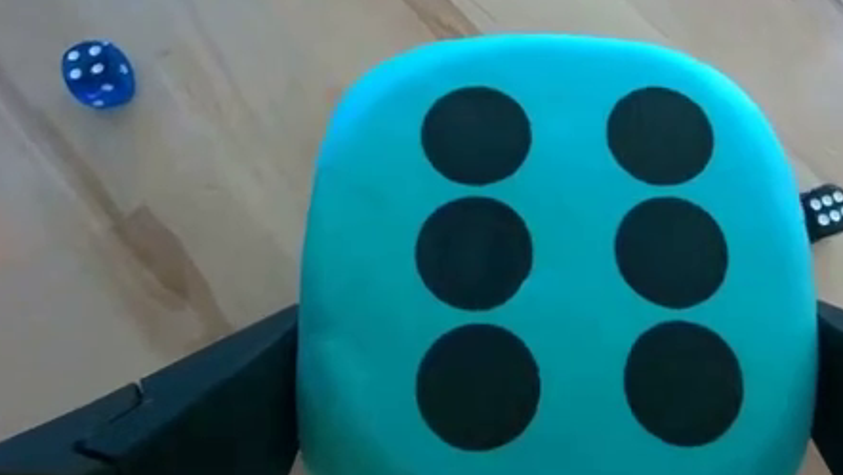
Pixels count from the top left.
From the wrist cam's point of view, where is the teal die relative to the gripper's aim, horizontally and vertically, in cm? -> 0.3 centimetres left, 1.8 centimetres up.
